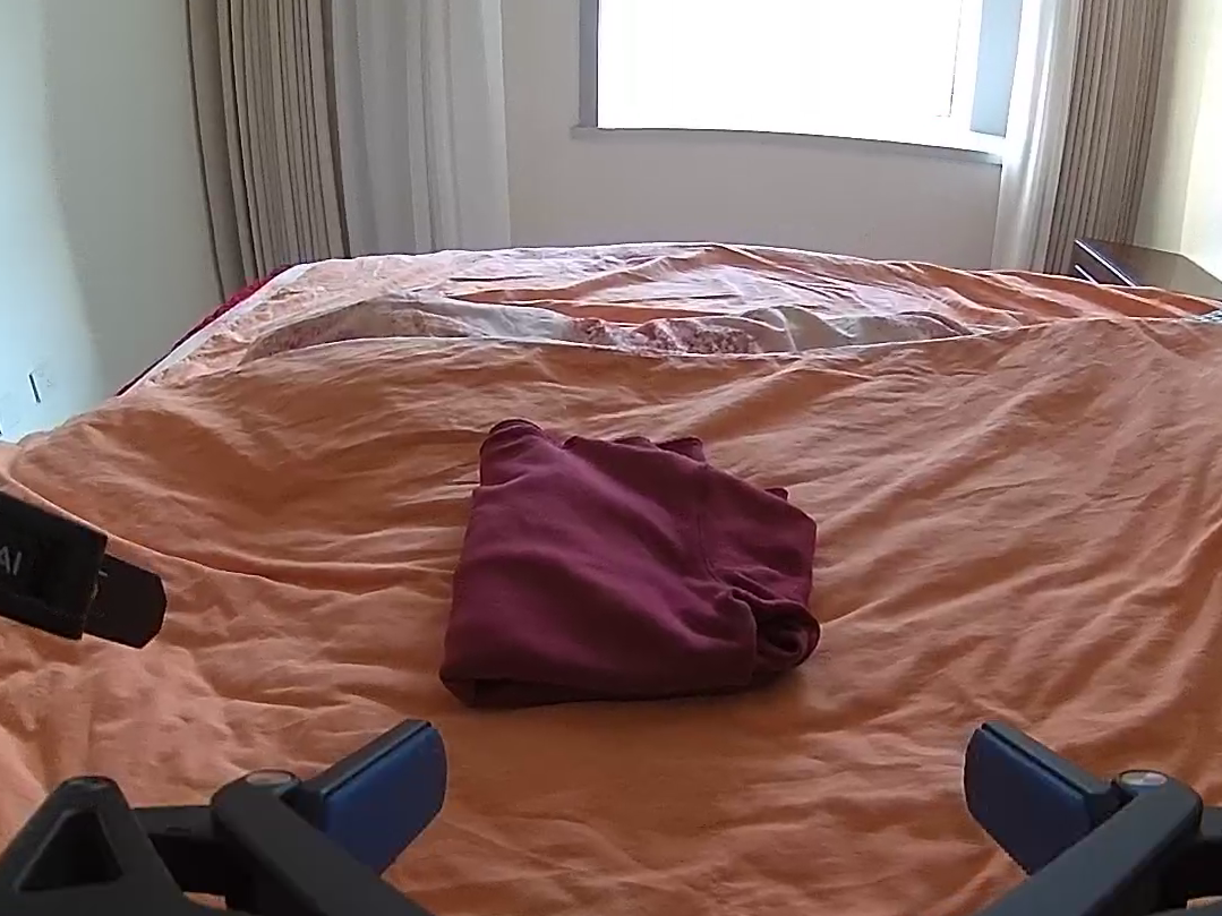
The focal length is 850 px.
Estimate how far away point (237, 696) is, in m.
0.494
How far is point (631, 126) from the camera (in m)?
2.588
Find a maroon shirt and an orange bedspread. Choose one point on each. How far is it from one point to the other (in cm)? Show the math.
Maroon shirt: at (624, 566), depth ≈ 57.2 cm
Orange bedspread: at (1196, 551), depth ≈ 60.7 cm
Gap across the image ≈ 45.4 cm
Depth gap = 60.7 - 57.2 = 3.5 cm
Distance = √(gap across the image² + depth gap²) = √(45.4² + 3.5²) = 45.5 cm
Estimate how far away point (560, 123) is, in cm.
257.0
